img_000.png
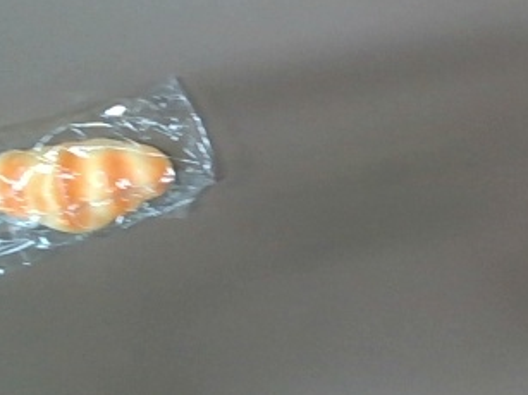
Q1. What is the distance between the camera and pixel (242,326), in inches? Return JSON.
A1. {"result_in": 21.3}

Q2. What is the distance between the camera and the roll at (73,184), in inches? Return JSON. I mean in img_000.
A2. {"result_in": 18.2}

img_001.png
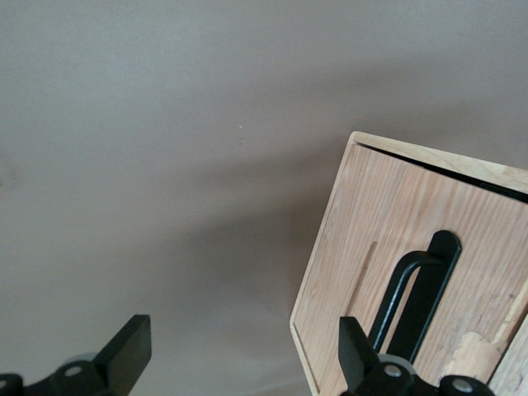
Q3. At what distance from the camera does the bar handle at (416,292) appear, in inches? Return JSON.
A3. {"result_in": 10.3}

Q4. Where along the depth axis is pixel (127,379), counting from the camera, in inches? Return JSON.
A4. {"result_in": 4.9}

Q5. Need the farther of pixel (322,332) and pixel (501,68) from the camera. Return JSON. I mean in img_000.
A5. {"result": "pixel (322,332)"}

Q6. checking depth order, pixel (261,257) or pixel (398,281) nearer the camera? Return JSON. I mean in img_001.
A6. {"result": "pixel (398,281)"}

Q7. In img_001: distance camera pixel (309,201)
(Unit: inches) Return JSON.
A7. {"result_in": 19.1}

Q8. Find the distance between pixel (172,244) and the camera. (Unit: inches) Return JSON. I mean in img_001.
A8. {"result_in": 18.3}

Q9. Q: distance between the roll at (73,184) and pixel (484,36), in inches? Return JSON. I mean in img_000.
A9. {"result_in": 11.7}

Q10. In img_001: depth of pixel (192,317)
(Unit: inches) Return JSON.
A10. {"result_in": 20.1}

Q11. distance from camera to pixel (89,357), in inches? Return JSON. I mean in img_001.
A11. {"result_in": 19.6}

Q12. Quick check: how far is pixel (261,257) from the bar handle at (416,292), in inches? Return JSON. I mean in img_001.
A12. {"result_in": 10.7}

